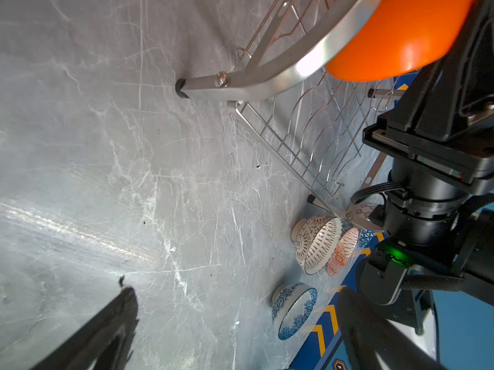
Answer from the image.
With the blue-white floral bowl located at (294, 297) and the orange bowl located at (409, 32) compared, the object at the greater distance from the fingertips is the blue-white floral bowl.
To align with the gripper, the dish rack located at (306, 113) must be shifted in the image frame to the left.
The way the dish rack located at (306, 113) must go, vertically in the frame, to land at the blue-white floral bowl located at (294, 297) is down.
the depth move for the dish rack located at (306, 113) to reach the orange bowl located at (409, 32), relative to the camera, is closer
